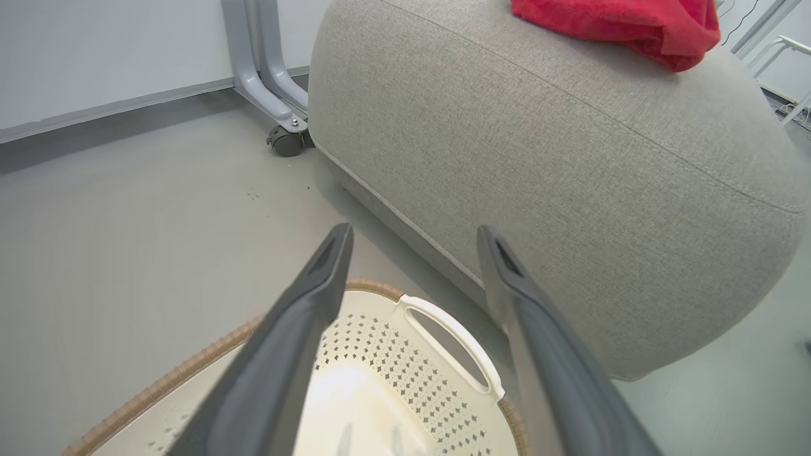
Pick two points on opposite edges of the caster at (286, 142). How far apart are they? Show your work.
True size ≈ 6.4 cm
Opposite edges: (269, 136), (302, 149)
Size in pixels = √((302 - 269)² + (149 - 136)²) = 35 px
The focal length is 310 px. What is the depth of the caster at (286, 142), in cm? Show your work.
Distance = focal length × true size / size in pixels = 310 × 6.4 / 35 = 56.7 cm
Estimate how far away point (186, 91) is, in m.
0.568
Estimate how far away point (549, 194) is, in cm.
26.3
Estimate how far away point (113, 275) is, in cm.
38.6
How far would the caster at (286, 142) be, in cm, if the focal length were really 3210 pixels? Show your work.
Distance = focal length × true size / size in pixels = 3210 × 6.4 / 35 = 587.0 cm
